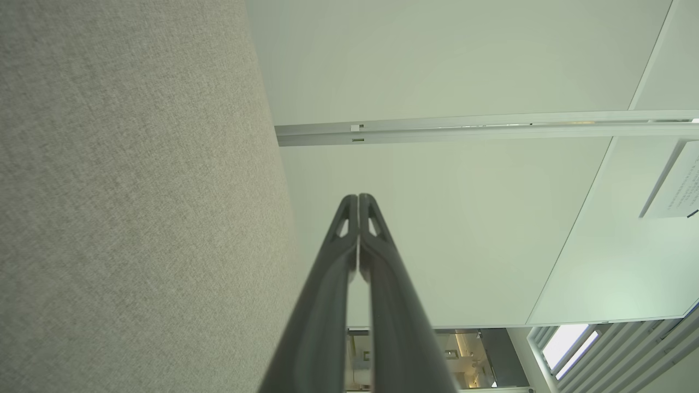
sensor-to-spot at (470, 153) distance (cm): 75
the spot at (229, 55) camera range (cm): 27
distance from the spot at (470, 153) to the spot at (465, 284) (cm): 55
